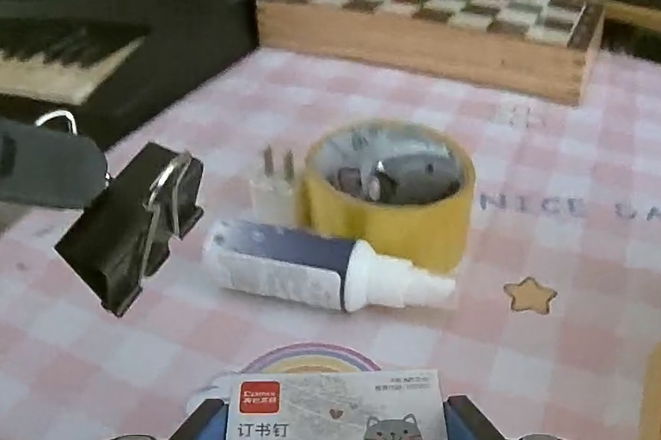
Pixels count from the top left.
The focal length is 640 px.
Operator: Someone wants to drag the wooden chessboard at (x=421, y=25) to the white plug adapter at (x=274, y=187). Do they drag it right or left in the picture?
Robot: Left
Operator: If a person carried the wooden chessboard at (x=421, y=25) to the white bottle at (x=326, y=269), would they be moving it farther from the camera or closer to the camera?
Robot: Closer
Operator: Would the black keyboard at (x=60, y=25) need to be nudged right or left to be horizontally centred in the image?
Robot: Right
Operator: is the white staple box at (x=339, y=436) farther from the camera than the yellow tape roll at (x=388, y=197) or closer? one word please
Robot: Closer
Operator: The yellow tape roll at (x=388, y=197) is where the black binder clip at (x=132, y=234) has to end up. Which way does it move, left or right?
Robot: Right
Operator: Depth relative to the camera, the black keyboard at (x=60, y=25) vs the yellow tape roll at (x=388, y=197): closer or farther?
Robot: Farther
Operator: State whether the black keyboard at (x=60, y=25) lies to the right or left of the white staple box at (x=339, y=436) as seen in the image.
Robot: Left
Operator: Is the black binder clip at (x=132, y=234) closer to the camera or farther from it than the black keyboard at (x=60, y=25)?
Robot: Closer
